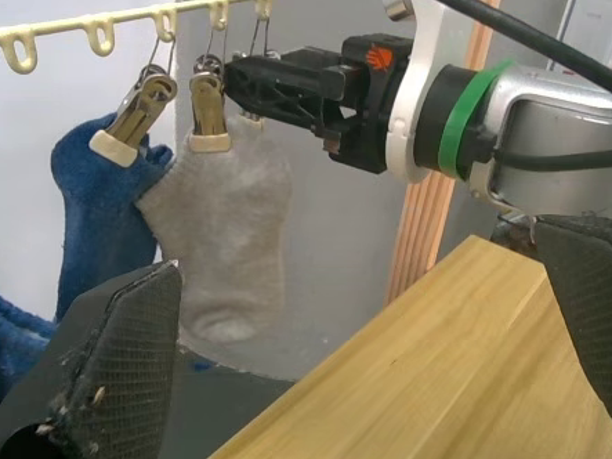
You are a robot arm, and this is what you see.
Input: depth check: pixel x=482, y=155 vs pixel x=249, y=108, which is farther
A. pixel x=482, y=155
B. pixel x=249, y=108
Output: B
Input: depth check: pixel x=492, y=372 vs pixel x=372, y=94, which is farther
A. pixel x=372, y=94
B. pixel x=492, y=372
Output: B
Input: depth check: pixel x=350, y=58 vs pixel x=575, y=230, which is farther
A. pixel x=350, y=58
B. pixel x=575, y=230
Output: A
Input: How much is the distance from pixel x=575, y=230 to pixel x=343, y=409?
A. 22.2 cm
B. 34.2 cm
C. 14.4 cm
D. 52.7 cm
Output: B
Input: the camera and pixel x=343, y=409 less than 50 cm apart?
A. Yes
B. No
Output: A
